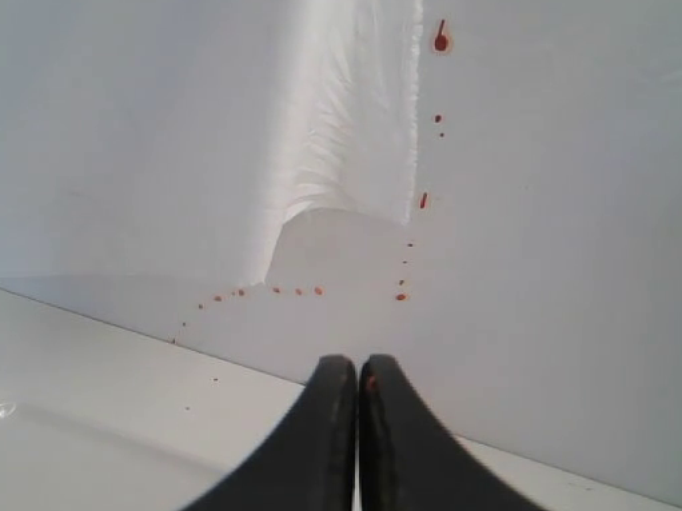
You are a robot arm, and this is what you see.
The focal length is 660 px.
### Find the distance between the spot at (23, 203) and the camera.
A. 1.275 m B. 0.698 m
B. 0.698 m

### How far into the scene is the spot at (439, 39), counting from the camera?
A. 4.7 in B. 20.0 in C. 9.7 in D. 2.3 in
B. 20.0 in

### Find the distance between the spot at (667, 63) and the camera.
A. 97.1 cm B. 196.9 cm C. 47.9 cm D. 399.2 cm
C. 47.9 cm

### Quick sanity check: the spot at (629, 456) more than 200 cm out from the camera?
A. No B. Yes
A. No

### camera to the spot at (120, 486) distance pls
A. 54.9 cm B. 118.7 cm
A. 54.9 cm

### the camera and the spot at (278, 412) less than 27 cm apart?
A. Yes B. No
B. No

